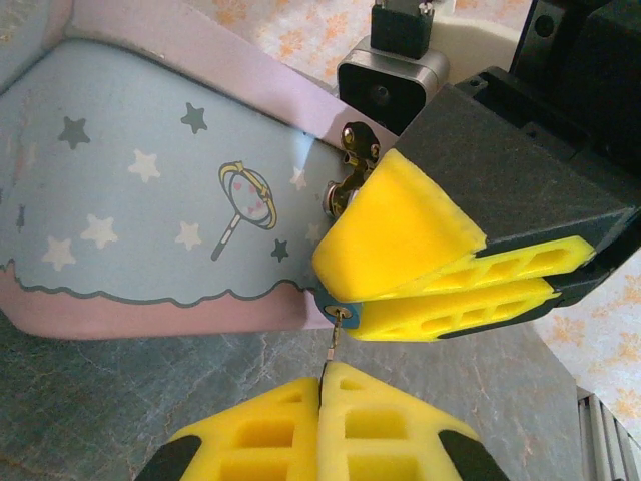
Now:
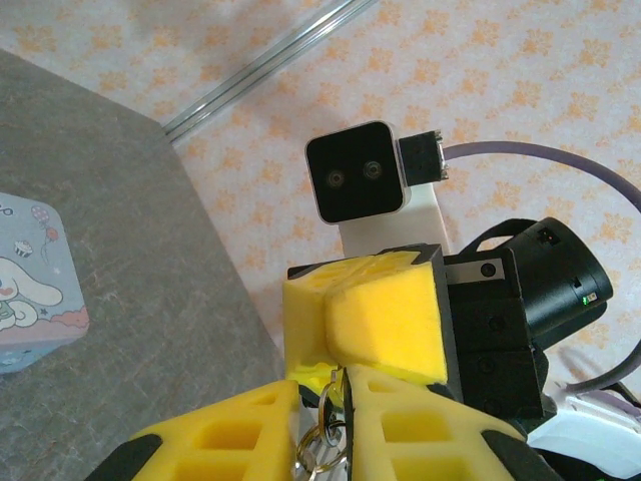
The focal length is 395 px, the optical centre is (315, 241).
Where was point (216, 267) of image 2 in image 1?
hidden
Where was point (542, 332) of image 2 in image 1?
moved
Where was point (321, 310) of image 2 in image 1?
moved
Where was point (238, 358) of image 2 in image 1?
hidden
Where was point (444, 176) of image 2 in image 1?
moved
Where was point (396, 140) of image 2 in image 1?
moved
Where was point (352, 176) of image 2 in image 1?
moved
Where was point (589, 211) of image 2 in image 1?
out of view
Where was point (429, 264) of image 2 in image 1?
moved
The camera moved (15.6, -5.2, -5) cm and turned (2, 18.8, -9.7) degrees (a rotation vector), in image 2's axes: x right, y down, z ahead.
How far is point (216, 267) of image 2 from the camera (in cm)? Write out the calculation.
In image 1: hidden, so can't triangulate
Depth ≈ 74.5 cm
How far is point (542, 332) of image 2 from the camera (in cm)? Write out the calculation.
In image 1: it moved, so can't triangulate
Depth ≈ 21.6 cm
